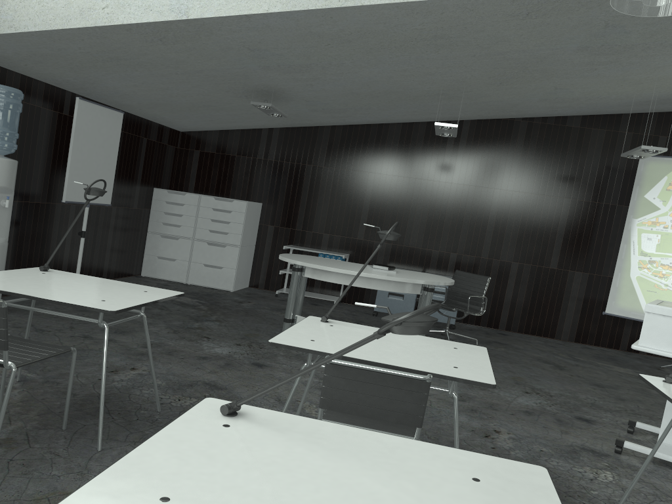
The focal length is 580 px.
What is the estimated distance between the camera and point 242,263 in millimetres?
7547

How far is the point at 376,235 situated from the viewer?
7631 millimetres

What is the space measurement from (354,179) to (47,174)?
3.66 meters

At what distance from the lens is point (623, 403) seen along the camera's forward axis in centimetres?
472

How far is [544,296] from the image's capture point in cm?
729

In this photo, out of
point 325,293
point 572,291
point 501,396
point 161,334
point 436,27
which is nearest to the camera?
point 436,27

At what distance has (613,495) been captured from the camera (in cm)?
294

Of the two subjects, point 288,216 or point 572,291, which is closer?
point 572,291

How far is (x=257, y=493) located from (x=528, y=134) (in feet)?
22.7

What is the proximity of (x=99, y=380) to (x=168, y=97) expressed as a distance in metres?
3.45

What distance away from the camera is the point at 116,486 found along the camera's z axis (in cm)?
107

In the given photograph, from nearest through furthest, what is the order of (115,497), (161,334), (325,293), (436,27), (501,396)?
(115,497)
(436,27)
(501,396)
(161,334)
(325,293)

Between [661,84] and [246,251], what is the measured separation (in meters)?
5.02

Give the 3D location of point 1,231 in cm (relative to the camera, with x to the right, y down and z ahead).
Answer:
(-261, -16, 454)

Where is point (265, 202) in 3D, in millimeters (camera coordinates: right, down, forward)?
(-956, -671, 7887)

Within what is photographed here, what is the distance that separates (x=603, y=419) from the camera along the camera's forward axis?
419cm

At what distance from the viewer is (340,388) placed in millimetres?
2103

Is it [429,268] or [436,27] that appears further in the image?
[429,268]

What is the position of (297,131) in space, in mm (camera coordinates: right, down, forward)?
(-514, -1611, 7787)

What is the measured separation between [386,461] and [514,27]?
351 cm

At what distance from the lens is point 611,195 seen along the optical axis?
7085 millimetres

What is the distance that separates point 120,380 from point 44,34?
97.0 inches

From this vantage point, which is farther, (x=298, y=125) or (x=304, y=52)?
(x=298, y=125)
